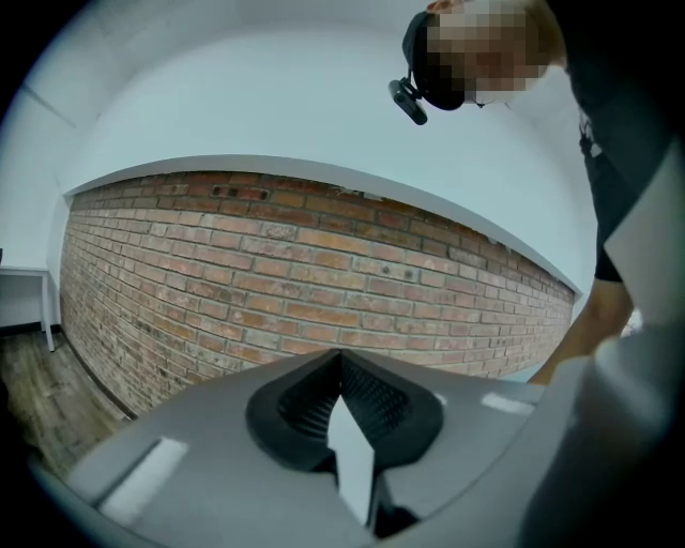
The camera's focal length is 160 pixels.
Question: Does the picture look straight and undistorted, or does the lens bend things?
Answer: The lens bends things noticeably, with curved lines and dark corners like a fisheye view.

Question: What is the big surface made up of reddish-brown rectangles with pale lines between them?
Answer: It is a brick wall.

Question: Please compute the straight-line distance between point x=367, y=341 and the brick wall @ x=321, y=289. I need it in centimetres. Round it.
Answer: Straight line: 22 cm.

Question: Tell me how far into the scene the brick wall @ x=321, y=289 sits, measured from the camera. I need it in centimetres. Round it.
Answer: It's about 47 cm away.

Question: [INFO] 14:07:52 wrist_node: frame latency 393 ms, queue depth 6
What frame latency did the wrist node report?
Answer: The wrist node reported a frame latency of 393 ms.

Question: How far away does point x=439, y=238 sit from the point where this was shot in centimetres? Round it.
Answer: It's roughly 52 cm from the lens.

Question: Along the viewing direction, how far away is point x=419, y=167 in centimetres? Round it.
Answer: Approximately 37 cm.

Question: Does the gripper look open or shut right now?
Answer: It looks closed or nearly closed, as the tips of the black fingers seem to meet.

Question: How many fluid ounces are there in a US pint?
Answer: There are 16 US fluid ounces in a US pint.

